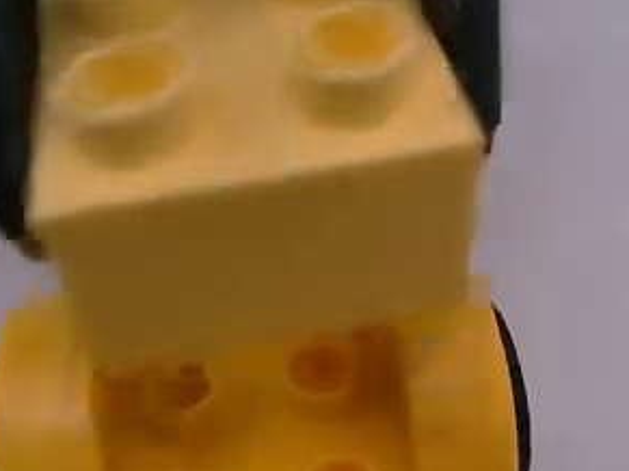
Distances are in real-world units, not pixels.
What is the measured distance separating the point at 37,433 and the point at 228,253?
0.03m

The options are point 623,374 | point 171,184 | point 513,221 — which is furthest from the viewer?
point 513,221

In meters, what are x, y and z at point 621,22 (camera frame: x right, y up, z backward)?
(0.069, 0.047, -0.194)

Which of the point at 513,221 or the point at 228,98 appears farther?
the point at 513,221

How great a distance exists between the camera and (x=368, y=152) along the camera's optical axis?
6.4 centimetres

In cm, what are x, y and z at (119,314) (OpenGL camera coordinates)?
(-1.6, -0.6, -6.9)

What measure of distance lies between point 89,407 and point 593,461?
0.227 ft

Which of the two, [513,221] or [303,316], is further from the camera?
[513,221]

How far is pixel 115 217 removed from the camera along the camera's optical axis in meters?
0.06

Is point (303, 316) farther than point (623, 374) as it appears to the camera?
No

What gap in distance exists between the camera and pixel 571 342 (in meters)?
0.13

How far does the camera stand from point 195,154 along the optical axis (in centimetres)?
6.4

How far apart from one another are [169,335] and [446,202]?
0.03m

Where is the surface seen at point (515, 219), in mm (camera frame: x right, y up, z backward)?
(35, 3, -149)

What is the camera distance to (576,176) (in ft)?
0.51

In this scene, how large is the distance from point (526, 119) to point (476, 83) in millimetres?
99

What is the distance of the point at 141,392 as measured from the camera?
0.304 feet

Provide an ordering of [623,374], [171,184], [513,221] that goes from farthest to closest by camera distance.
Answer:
[513,221] → [623,374] → [171,184]

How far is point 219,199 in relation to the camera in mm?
63

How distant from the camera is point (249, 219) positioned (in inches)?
2.55

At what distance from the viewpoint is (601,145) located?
6.40 inches

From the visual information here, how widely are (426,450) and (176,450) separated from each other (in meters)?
0.03
